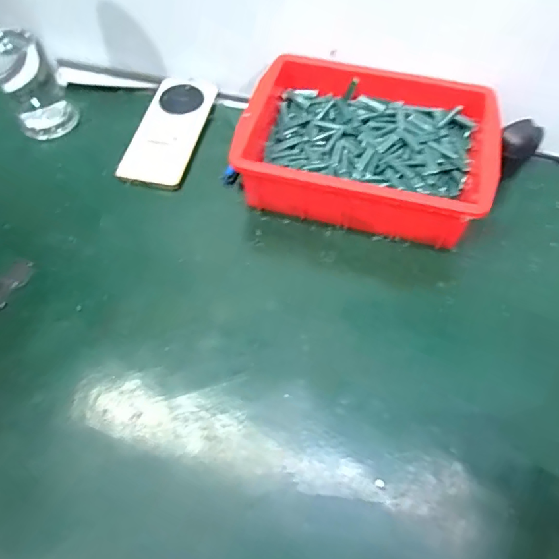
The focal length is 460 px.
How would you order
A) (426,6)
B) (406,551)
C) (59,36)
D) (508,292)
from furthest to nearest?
(426,6)
(59,36)
(508,292)
(406,551)

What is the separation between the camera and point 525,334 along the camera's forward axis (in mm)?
415

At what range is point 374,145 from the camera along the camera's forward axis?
19.60 inches

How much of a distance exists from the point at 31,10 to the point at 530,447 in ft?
2.10

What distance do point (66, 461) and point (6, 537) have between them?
0.190 feet

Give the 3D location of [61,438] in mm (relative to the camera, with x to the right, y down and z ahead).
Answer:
(-173, 126, 373)

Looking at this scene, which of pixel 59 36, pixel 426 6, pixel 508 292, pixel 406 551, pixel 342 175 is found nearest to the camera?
pixel 406 551

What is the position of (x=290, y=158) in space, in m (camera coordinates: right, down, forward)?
(0.013, -0.136, 0.507)

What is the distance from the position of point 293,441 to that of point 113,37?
1.730 ft

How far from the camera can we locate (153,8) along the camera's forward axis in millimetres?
536

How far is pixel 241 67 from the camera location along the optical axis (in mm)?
596

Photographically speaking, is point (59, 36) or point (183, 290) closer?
point (183, 290)

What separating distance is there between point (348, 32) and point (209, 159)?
0.935 ft

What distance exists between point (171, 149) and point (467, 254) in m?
0.35

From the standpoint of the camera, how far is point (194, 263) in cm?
46.0

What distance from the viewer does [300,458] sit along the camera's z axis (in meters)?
0.36

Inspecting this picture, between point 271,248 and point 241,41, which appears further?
point 241,41

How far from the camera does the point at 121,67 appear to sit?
2.008 ft

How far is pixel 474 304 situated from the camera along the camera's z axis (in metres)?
0.43

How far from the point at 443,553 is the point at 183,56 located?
1.933 ft

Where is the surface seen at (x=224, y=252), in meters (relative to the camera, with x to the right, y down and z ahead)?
(-0.056, -0.029, 0.467)

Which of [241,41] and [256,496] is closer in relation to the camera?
[256,496]

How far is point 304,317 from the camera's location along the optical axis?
0.42 m
